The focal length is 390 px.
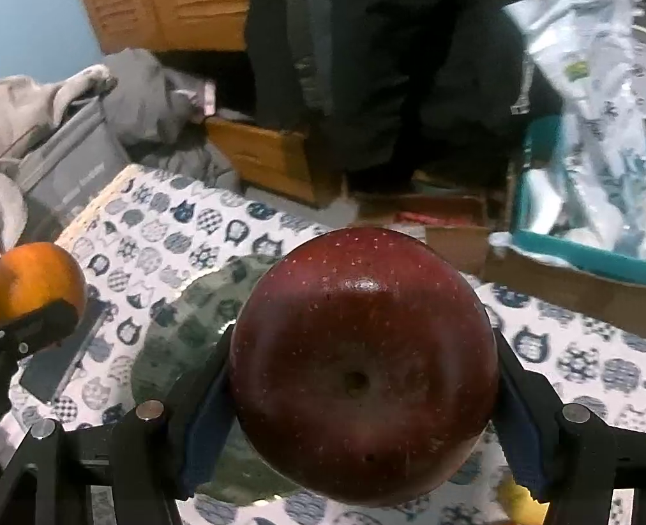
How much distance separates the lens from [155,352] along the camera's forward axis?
0.378m

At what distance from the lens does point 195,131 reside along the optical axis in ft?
3.167

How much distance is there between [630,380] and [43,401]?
628mm

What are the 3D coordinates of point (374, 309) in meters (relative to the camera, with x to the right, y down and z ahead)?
(0.010, 0.010, 0.079)

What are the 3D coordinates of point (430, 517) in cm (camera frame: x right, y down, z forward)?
(7.8, 20.1, 25.4)

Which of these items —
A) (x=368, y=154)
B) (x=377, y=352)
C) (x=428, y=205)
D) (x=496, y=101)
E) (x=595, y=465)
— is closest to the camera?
(x=595, y=465)

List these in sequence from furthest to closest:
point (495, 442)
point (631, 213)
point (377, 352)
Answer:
point (631, 213)
point (495, 442)
point (377, 352)

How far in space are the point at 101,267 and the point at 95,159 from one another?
0.731 feet

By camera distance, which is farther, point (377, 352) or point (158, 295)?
point (158, 295)

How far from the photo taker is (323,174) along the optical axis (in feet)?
3.036

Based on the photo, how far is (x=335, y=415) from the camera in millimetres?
79

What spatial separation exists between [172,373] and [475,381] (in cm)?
37.4

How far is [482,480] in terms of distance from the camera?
0.265 m

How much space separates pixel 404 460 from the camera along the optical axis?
0.076 meters

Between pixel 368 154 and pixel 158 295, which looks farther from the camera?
pixel 368 154

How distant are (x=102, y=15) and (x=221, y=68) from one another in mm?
436

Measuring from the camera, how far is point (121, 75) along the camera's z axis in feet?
2.414

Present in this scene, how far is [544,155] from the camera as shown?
1.772ft

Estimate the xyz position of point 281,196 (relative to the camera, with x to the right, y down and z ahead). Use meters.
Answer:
(-0.112, -0.173, 1.028)

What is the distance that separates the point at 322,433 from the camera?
0.260ft

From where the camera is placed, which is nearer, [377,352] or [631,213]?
[377,352]

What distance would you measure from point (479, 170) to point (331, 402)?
0.784 metres

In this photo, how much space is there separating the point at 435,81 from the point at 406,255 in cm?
55.9
